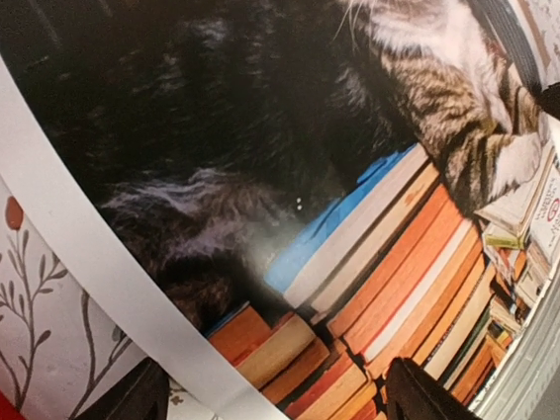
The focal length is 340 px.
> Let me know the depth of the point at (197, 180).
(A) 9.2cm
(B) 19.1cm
(A) 9.2cm
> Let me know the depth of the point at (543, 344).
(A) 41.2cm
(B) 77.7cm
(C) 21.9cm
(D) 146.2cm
(C) 21.9cm
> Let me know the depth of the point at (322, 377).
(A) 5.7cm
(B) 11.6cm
(B) 11.6cm
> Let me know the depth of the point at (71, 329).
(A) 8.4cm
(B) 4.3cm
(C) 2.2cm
(A) 8.4cm
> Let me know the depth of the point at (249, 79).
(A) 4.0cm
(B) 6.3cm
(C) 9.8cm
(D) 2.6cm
(C) 9.8cm
